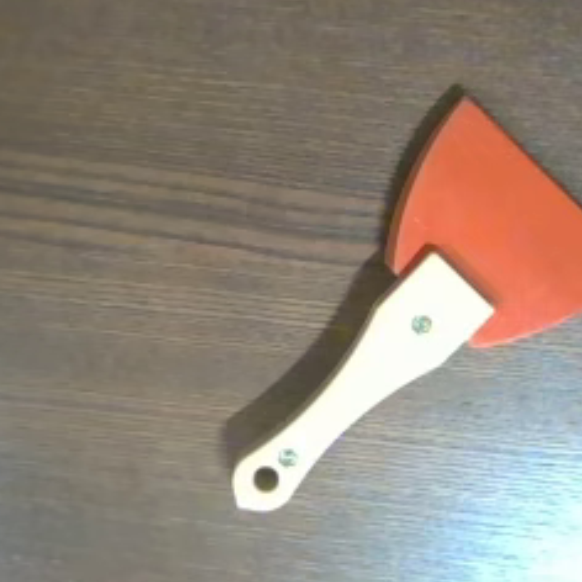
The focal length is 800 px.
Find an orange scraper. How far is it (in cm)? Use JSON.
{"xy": [506, 260], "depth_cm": 31.6}
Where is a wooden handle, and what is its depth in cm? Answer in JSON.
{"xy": [430, 314], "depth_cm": 31.2}
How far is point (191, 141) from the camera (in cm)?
32.7
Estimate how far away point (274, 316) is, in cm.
33.1
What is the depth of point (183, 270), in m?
0.331
